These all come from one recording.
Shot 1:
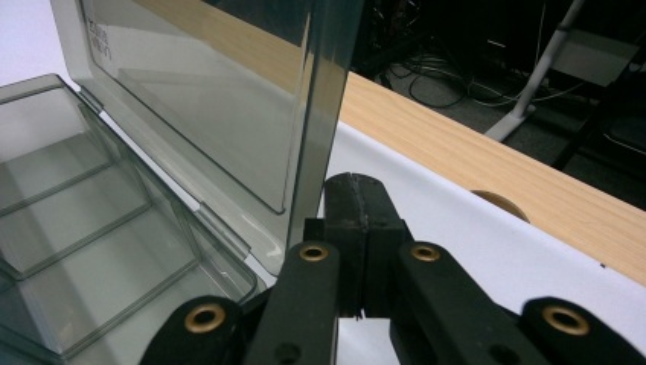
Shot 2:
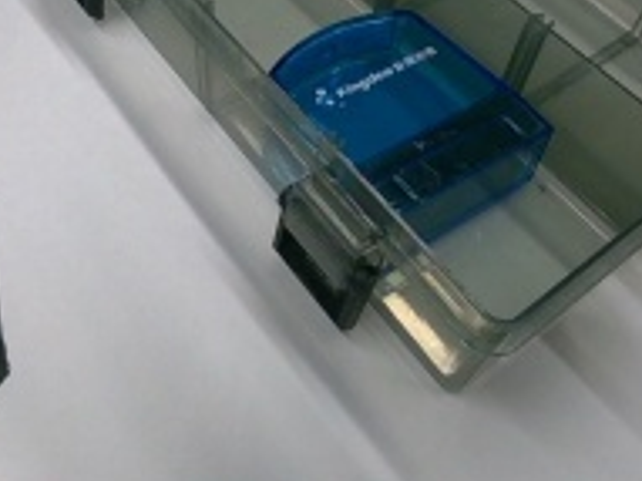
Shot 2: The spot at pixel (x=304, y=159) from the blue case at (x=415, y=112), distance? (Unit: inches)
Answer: 1.5
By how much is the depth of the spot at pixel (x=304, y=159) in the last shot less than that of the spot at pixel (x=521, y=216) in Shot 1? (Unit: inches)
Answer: 2.6
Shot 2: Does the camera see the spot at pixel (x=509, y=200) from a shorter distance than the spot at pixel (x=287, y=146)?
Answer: no
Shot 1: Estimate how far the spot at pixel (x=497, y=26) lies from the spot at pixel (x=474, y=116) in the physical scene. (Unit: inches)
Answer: 17.8
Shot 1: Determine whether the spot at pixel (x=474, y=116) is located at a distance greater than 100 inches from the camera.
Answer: no
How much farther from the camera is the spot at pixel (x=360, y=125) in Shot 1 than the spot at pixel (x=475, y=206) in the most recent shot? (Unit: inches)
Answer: 3.9
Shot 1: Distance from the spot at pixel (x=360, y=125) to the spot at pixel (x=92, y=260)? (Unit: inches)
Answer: 8.1
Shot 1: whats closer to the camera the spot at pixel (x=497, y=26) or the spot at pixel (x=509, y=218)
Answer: spot at pixel (x=509, y=218)
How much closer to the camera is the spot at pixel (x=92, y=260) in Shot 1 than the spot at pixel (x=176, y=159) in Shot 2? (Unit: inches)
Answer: 1.4
